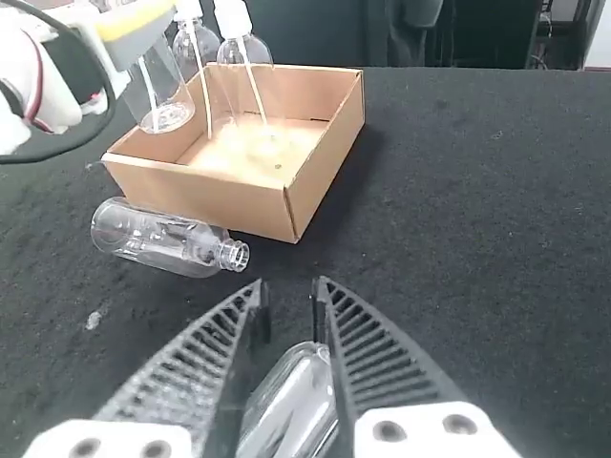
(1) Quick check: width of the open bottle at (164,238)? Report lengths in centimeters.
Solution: 3.6
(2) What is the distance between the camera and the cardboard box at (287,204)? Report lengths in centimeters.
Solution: 25.8
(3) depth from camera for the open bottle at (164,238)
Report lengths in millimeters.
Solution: 268
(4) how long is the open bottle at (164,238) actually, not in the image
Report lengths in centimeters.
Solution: 10.8
